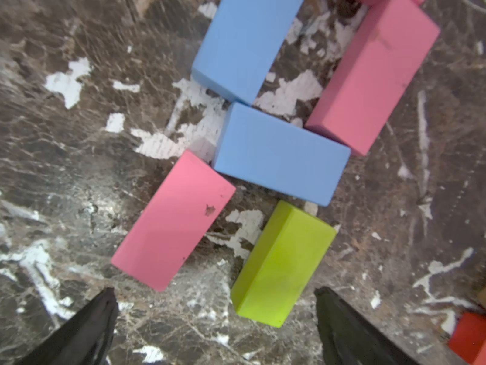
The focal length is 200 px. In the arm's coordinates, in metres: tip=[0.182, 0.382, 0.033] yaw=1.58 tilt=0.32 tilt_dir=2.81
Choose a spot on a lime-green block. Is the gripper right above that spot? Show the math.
Lime-green block: pixel (287, 254)
Where the gripper would land: (212, 270)
Error right in the picture ≈ 0.037 m
Error up in the picture ≈ 0.016 m
Picture right, in the arm's axes = (cos(yaw), sin(yaw)) = (cos(1.58), sin(1.58)) = (-0.009, 1.000)
Picture up, in the arm's axes = (-sin(yaw), cos(yaw)) = (-1.000, -0.009)
Move = error right × picture right + error up × picture up = 0.037 × (-0.009, 1.000) + 0.016 × (-1.000, -0.009) = (-0.016, 0.037) m
Goal = tip + move = (0.182, 0.382) + (-0.016, 0.037) = (0.166, 0.419) m
Length of the move = √((-0.016)² + 0.037²) = 0.040 m
Lined up (within 0.02 m)? 0.040 ≥ 0.02, so no
